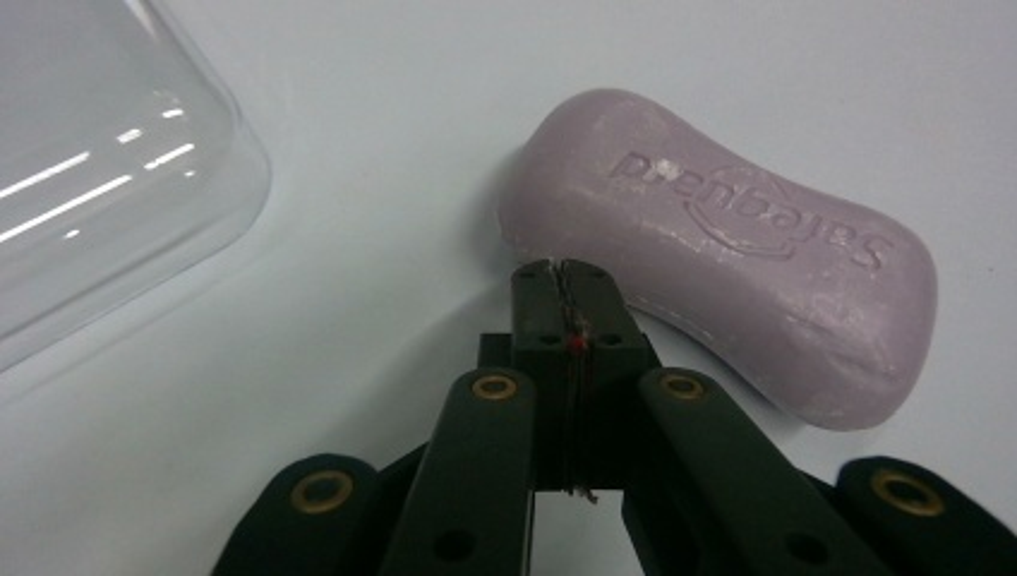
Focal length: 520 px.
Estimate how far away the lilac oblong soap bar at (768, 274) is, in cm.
10.5
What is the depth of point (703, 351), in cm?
12.5
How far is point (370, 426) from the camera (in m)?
0.113
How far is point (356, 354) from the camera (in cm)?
11.9
